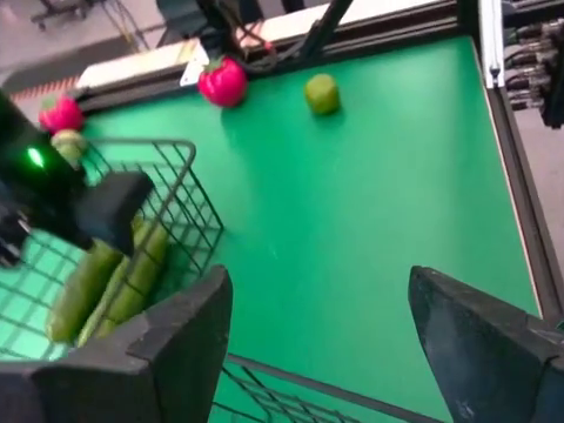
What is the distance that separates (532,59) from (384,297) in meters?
0.432

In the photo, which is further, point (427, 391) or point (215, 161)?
point (215, 161)

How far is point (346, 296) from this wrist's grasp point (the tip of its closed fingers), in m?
0.252

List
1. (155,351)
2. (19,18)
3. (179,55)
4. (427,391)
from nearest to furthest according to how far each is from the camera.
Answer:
(155,351)
(427,391)
(179,55)
(19,18)

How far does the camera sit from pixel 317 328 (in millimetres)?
342

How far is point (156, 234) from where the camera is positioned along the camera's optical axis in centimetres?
44.1

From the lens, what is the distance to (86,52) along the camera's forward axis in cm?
317.3

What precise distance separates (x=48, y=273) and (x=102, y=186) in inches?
11.45

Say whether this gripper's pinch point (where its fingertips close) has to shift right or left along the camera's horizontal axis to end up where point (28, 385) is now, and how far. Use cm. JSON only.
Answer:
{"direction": "left", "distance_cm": 3.5}

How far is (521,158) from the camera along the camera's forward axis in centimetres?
37.5

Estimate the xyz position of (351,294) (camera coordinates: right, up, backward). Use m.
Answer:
(0.065, -0.076, -0.349)

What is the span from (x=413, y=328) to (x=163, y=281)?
0.892 ft

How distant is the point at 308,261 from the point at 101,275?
23.6 centimetres

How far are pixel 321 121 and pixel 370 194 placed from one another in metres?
0.142

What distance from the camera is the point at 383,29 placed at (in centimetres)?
55.5

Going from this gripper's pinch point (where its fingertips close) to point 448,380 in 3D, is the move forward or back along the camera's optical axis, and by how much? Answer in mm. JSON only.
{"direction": "back", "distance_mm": 24}

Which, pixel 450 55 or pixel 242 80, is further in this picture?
pixel 242 80

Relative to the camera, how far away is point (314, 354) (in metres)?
0.329

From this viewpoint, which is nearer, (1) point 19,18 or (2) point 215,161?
(2) point 215,161

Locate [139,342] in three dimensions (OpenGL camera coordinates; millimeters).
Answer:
(-24, -22, -63)

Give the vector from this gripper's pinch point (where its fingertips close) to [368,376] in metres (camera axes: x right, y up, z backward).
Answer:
(0.058, -0.113, -0.195)

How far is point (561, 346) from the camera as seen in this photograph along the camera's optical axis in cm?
6.1

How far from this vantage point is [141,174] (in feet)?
1.013

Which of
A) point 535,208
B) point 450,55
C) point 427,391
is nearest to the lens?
point 427,391

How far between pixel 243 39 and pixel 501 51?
407 millimetres

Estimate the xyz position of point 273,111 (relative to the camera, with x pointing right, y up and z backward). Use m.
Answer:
(-0.012, 0.144, -0.546)

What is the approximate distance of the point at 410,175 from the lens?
40.3 centimetres
